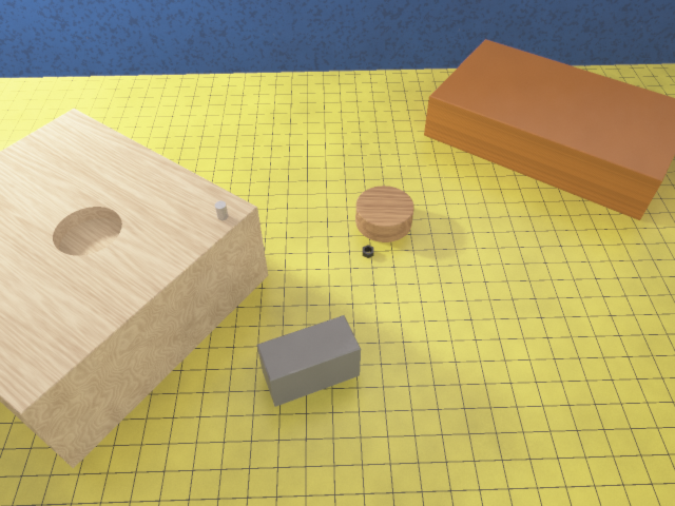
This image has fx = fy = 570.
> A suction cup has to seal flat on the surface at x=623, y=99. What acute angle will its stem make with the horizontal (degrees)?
90
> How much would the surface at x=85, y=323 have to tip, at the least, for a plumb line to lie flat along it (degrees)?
90
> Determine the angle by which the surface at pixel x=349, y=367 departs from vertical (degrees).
0
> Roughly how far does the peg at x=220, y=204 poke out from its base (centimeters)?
1.2
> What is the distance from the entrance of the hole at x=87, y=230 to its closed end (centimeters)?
1.2
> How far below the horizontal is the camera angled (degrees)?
49
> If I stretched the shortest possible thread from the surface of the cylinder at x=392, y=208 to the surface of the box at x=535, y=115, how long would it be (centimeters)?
10.1
